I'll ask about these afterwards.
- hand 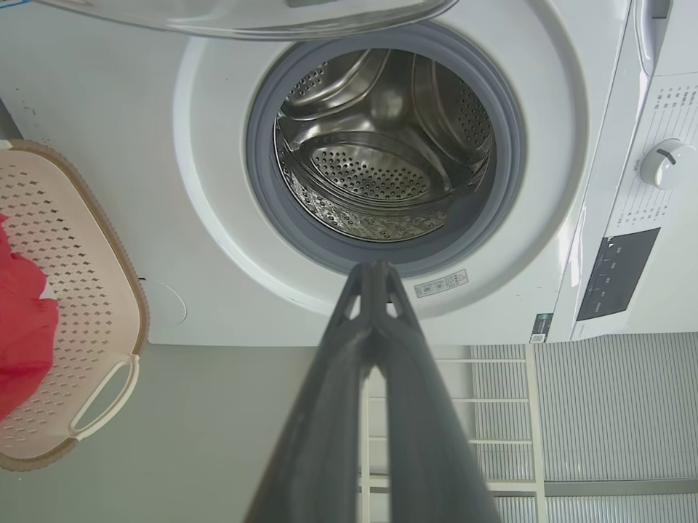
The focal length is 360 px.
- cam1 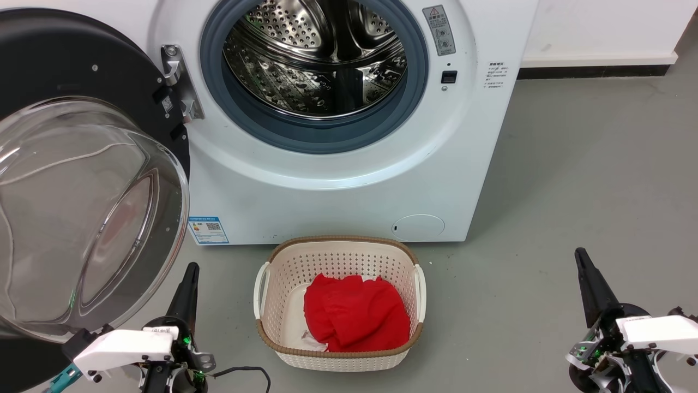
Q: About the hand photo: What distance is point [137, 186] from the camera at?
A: 0.491 metres
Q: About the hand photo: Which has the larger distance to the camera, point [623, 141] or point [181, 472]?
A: Point [181, 472]
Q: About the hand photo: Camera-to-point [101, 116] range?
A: 0.439 metres
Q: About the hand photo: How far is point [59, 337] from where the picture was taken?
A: 0.513 metres
